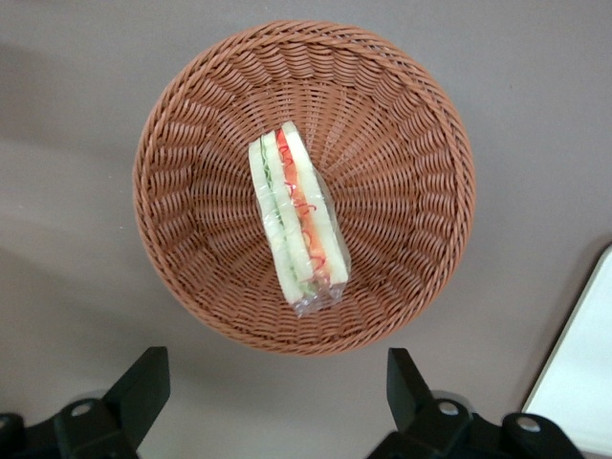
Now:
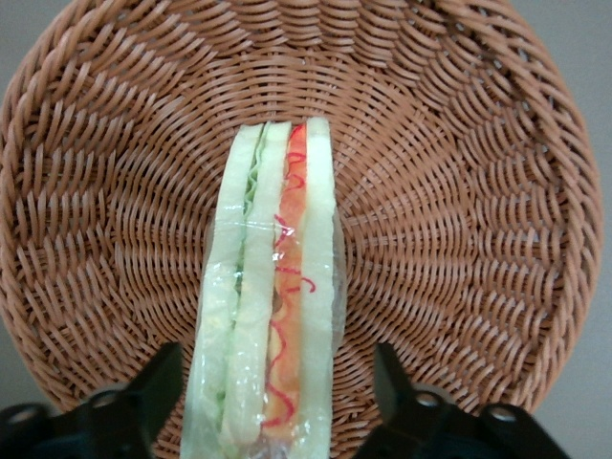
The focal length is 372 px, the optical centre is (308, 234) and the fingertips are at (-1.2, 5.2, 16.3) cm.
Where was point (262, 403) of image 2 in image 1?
[310, 264]
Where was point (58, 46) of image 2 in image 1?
[161, 119]
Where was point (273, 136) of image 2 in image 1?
[268, 142]
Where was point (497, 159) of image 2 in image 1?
[419, 135]
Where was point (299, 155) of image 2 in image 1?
[285, 147]
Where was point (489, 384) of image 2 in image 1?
[425, 269]
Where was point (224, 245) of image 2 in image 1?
[266, 206]
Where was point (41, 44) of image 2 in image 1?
[151, 119]
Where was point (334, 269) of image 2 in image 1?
[322, 195]
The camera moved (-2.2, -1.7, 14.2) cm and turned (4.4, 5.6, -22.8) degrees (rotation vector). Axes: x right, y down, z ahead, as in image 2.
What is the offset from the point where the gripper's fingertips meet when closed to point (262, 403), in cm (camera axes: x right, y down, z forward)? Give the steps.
In image 1: (310, 264)
Lens distortion: small
With the camera's turn undone = (310, 264) rotated by (-4.4, -5.6, 22.8) degrees = (257, 284)
Disparity in y = 284 - 403 = -119 px
Pixels from centre = 284 - 234 = 50 px
Depth = (focal length × move down - pixels from centre × move ahead) / disparity = (372 × (-1.7) - 50 × 14.2) / (-119) = (-632.4 - 710) / (-119) = -1342.4 / (-119) = 11.3 cm
Right of the camera = (x - centre x) × depth / focal length = (262 - 308) × 11.3 / 372 = -1.4 cm
Down from the camera = (y - centre y) × depth / focal length = (403 - 234) × 11.3 / 372 = 5.1 cm
Offset = (right, down, depth) - fingertips = (-1.4, 5.1, 11.3) - (-1.2, 5.2, 16.3) = (-0.2, -0.1, -5.0) cm
Would closing now pinch that exact spot? maybe
